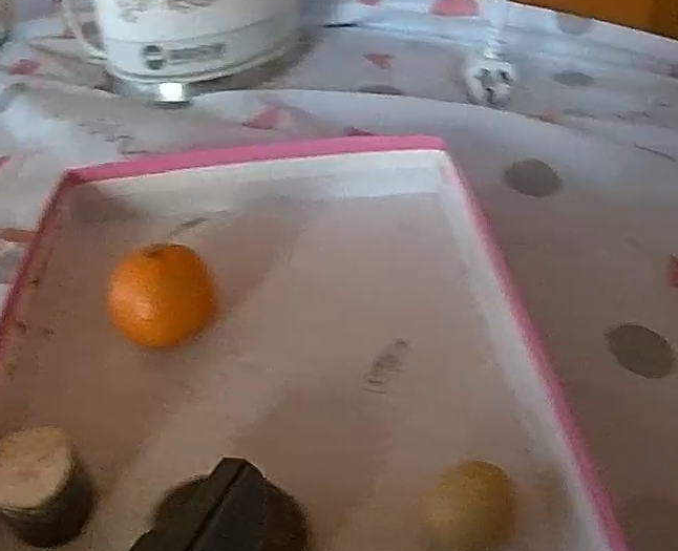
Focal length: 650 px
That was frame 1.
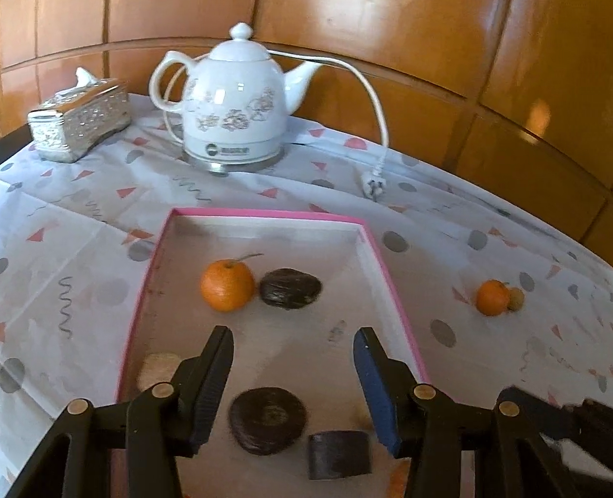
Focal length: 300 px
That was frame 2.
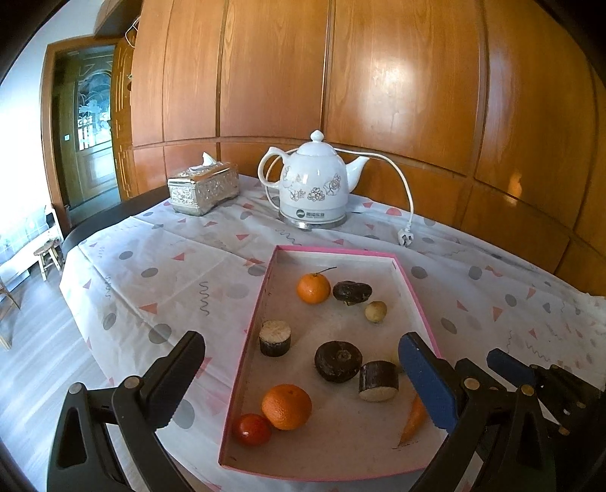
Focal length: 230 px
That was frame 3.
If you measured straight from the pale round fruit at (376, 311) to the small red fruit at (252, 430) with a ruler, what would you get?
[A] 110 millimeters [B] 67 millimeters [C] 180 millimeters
C
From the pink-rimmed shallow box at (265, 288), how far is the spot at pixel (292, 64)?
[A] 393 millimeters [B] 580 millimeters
B
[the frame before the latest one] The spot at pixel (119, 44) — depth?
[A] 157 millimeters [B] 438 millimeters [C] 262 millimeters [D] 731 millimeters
B
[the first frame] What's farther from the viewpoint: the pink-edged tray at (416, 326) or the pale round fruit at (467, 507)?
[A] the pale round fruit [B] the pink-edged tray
B
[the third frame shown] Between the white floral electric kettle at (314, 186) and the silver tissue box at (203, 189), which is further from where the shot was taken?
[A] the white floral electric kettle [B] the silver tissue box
B
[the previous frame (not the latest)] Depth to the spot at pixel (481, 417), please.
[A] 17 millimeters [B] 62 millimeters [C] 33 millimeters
B
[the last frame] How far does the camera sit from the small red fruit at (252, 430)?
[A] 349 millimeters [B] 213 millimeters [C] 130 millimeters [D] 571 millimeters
C
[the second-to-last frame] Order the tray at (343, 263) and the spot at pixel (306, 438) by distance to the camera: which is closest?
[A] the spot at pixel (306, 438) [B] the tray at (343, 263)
A
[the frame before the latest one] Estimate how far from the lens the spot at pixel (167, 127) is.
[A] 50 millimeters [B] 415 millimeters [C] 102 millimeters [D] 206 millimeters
B
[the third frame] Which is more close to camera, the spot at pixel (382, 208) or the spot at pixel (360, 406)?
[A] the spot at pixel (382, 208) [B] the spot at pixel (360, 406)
B
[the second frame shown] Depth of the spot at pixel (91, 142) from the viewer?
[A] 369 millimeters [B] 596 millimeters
A
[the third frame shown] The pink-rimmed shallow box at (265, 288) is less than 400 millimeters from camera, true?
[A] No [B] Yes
B
